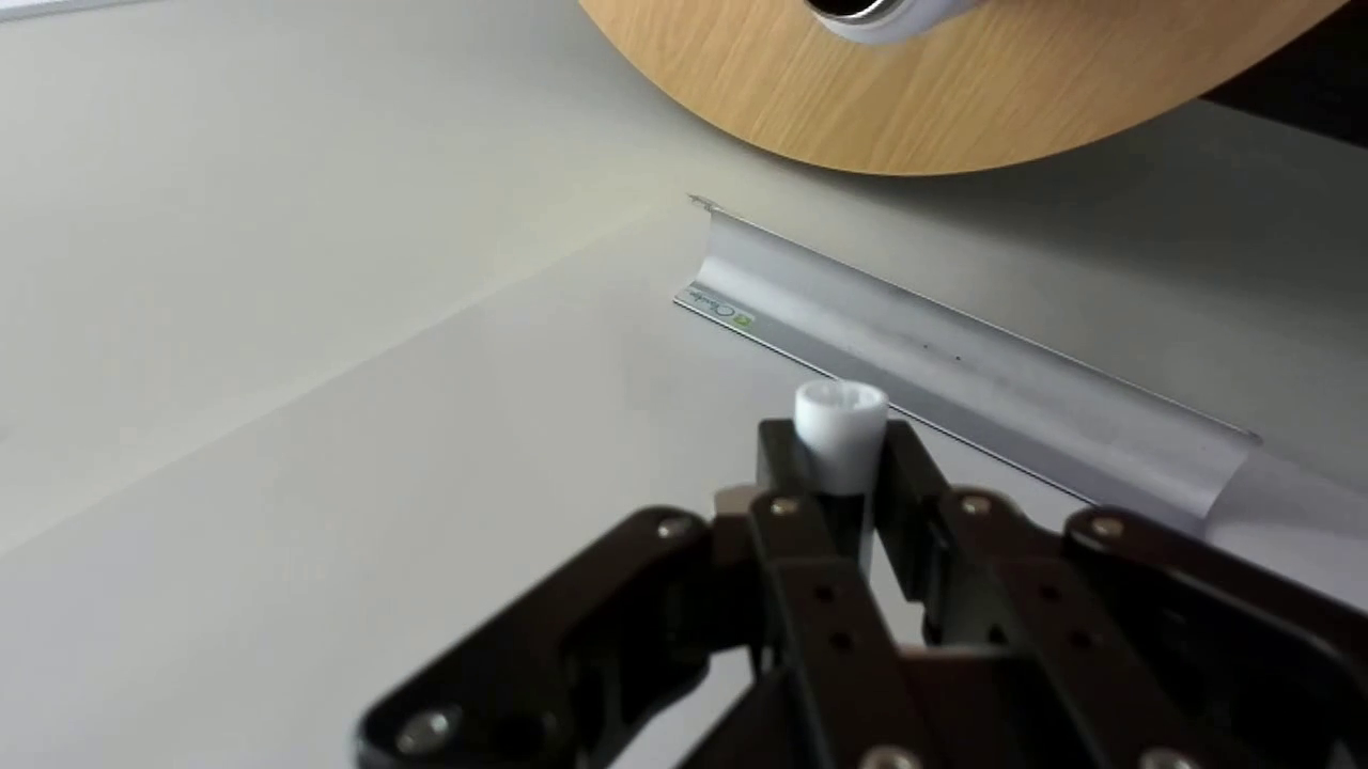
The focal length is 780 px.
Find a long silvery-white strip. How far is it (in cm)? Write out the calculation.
Location: (1118, 444)
Edge pixels: (703, 267), (1221, 489)
Apparent size = sqrt((1221 - 703)^2 + (489 - 267)^2) = 564 px
True size ≈ 30.5 cm
Depth = focal length * true size / apparent size = 780 * 30.5 / 564 = 42.2 cm
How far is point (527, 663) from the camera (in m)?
0.09
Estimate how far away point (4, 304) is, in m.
0.44
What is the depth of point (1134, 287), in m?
0.62
